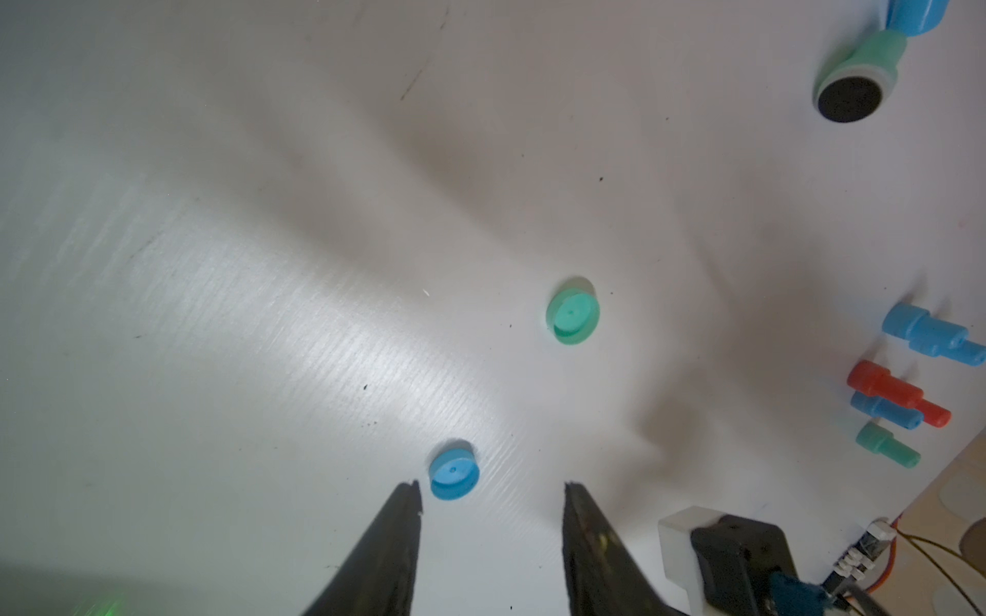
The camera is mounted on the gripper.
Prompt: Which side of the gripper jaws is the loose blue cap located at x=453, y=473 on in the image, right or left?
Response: Left

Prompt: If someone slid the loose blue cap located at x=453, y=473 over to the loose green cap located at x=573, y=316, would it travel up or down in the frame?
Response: Up

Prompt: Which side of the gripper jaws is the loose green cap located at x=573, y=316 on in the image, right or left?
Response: Right

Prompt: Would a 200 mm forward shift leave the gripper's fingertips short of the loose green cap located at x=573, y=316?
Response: No

